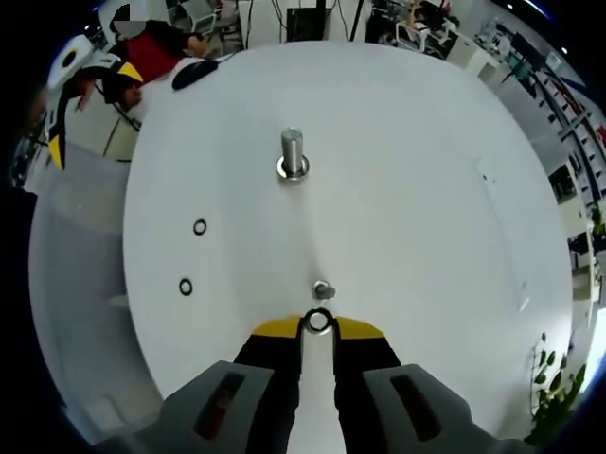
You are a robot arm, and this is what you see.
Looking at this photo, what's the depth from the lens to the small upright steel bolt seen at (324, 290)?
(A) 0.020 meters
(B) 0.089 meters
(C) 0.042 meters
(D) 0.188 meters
(D) 0.188 meters
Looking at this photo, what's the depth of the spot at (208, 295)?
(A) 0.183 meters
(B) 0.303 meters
(A) 0.183 meters
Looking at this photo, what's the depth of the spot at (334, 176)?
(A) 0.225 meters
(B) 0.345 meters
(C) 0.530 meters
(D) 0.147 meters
(A) 0.225 meters
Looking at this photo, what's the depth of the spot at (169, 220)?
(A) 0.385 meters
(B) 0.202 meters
(B) 0.202 meters
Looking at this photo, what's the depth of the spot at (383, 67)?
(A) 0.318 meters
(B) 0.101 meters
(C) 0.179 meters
(A) 0.318 meters
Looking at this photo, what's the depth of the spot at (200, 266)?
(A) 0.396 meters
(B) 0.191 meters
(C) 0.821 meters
(B) 0.191 meters
